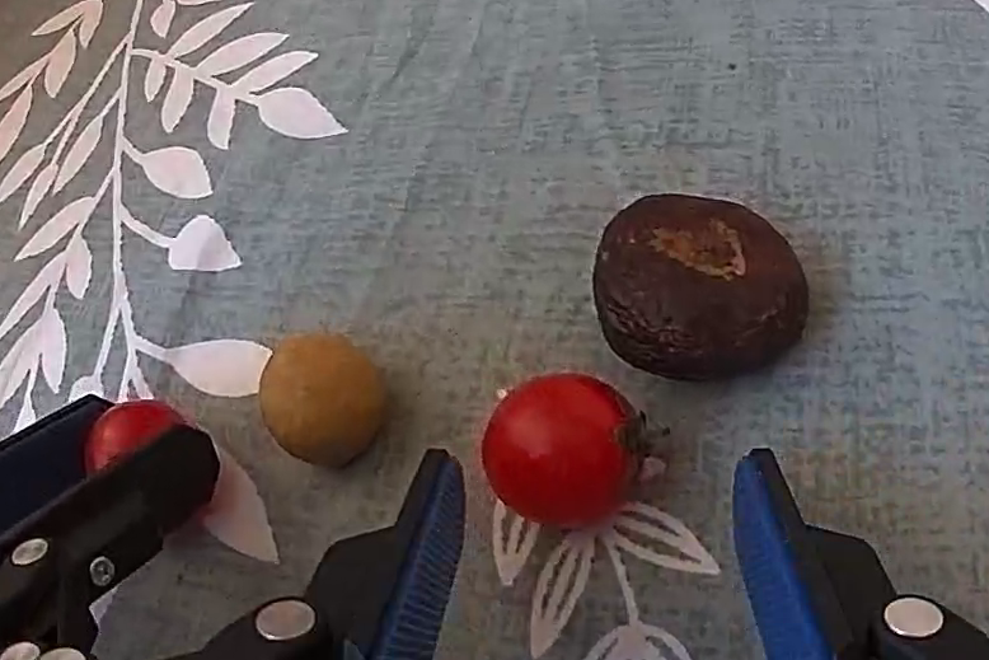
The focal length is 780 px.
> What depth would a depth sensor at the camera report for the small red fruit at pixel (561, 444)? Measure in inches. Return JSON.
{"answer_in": 5.0}
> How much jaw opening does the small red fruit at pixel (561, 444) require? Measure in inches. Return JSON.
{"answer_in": 1.1}
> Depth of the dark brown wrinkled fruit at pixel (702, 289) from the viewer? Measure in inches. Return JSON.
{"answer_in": 5.4}
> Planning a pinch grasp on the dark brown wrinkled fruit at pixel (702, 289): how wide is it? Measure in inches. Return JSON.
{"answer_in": 1.6}
